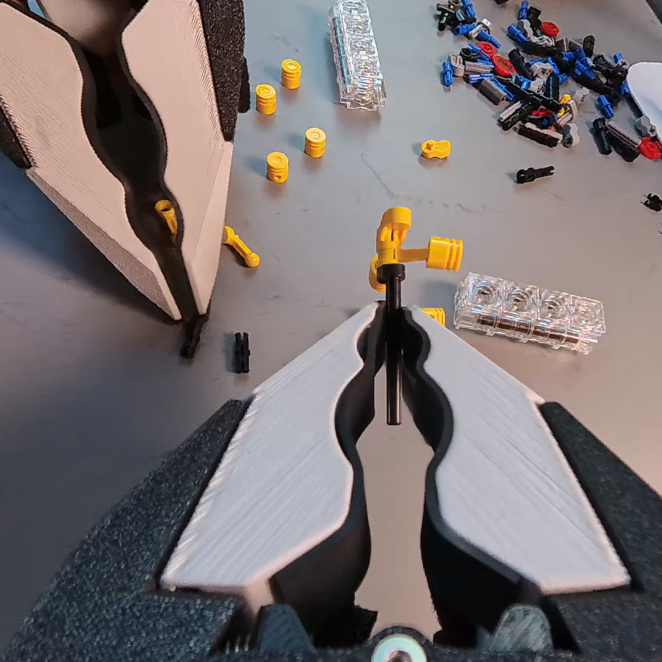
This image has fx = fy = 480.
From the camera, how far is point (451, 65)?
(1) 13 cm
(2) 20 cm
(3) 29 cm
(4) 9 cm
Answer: 3
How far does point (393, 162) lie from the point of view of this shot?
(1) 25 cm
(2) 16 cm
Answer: 1
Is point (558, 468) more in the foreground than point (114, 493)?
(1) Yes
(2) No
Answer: 1
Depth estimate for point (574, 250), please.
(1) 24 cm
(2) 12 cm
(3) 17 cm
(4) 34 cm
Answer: 1
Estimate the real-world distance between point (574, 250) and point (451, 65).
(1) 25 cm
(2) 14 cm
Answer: 2
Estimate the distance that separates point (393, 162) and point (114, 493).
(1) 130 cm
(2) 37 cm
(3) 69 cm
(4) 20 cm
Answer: 4
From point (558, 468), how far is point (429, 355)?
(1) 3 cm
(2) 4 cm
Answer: 2
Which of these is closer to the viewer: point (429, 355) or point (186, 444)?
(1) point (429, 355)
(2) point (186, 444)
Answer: 2
